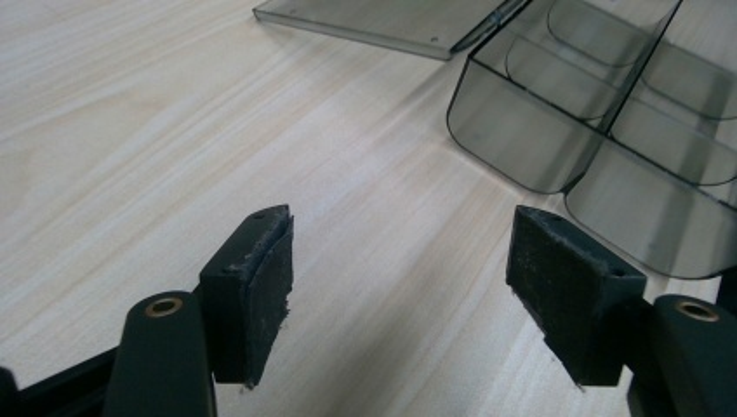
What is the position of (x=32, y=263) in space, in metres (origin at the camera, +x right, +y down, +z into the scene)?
(-0.118, 0.019, 0.131)

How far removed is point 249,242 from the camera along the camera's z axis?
3.10 inches

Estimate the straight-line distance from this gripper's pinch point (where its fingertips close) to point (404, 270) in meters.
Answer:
0.036

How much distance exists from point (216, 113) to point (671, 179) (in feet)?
0.727

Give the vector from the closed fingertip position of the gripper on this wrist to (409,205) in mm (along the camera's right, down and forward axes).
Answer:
(8, -9, 47)

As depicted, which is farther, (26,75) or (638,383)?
(26,75)

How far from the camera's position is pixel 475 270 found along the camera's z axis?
0.490ft

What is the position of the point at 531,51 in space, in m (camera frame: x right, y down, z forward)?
(0.097, -0.094, 0.223)

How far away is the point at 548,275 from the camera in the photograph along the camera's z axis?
3.16 inches

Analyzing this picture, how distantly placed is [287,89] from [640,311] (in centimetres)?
16.8

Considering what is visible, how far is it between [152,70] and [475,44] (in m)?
0.176

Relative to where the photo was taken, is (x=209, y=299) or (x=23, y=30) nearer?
(x=209, y=299)

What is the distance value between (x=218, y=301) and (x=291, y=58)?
0.534 ft

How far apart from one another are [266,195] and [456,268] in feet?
0.269

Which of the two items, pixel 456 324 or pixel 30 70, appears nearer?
pixel 456 324

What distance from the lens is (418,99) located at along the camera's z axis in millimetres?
193

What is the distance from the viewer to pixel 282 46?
0.664 feet

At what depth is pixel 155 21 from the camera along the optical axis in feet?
0.659

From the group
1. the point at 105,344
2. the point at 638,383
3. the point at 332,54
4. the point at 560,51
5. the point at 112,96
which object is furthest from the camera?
the point at 560,51

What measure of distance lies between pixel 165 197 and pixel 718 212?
24.7 centimetres

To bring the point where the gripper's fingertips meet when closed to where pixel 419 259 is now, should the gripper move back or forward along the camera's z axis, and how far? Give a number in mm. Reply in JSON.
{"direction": "forward", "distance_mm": 35}

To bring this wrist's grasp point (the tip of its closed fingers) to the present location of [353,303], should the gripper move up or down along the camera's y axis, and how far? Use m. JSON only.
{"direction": "down", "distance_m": 0.027}

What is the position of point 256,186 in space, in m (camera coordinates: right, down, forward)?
(-0.047, -0.009, 0.157)

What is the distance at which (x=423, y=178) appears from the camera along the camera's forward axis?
16.9cm

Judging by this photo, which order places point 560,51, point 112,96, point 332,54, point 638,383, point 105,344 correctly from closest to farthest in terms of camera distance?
point 638,383 → point 105,344 → point 112,96 → point 332,54 → point 560,51

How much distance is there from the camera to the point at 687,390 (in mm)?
49

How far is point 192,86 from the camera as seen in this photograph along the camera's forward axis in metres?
0.181
